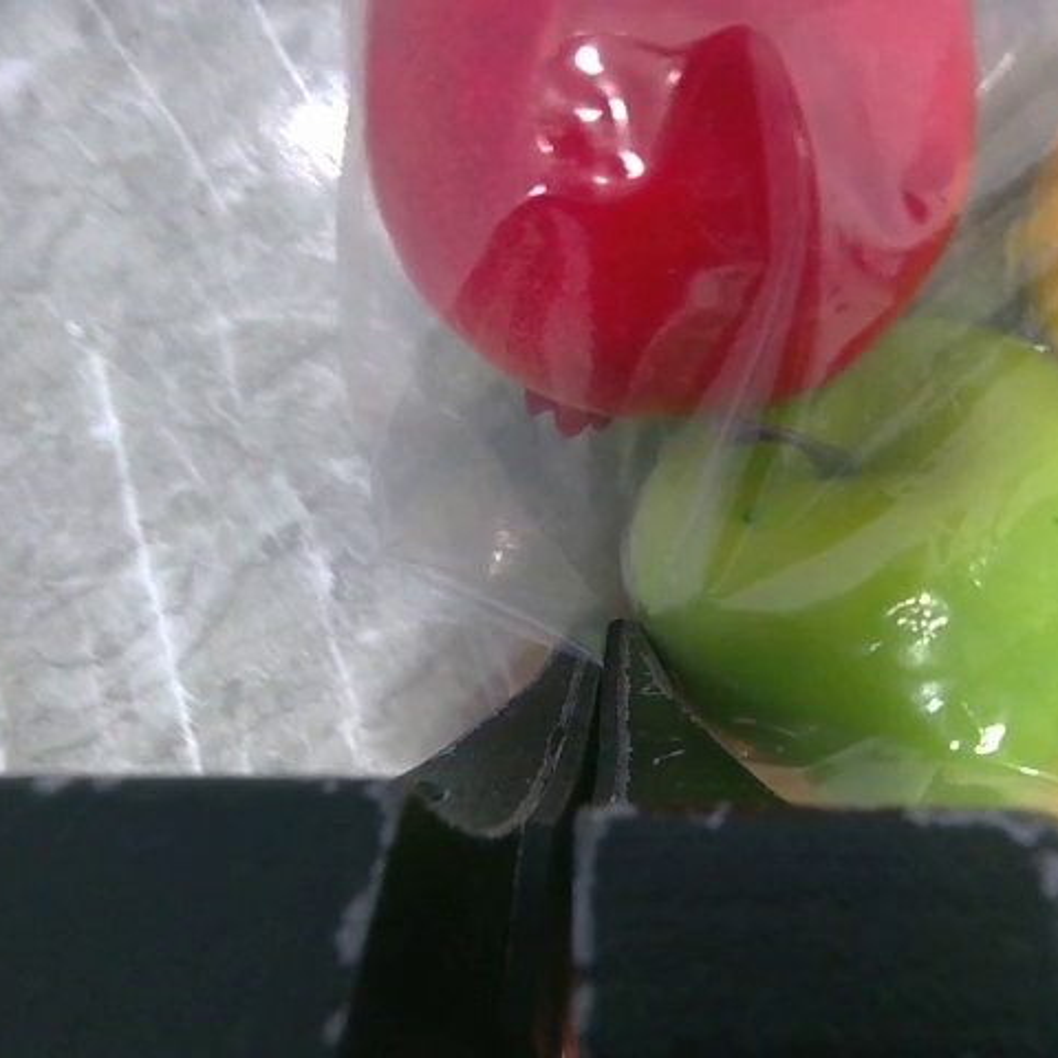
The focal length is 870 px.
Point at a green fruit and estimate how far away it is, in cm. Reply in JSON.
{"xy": [931, 605], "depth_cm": 10.8}
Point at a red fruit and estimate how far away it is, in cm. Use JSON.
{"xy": [666, 203], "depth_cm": 9.5}
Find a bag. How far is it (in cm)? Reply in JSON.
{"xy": [873, 347], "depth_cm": 12.4}
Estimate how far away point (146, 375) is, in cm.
16.1
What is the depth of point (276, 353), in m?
0.160
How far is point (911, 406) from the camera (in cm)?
12.3
